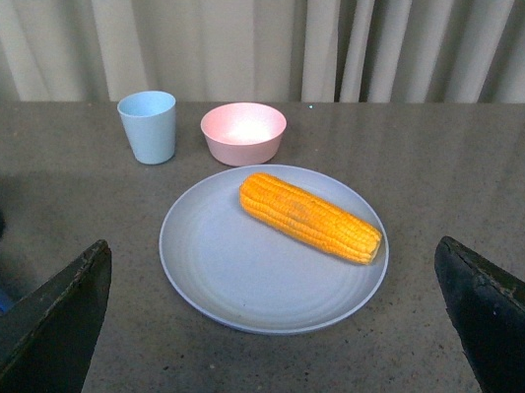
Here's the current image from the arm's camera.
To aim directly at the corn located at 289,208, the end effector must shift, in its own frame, down.
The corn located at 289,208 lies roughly 30.3 cm from the fingertips.
